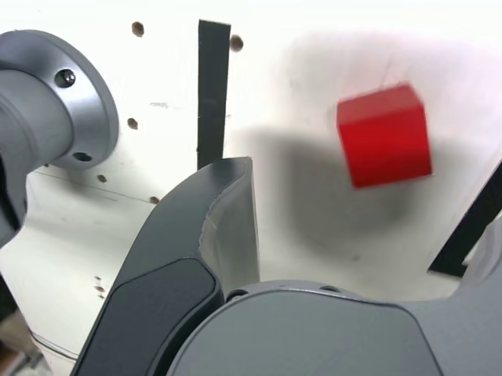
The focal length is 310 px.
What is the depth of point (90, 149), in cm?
23.2
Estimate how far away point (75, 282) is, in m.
0.38
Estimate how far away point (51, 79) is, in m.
0.20
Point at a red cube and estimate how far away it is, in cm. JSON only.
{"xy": [382, 127], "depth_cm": 14.6}
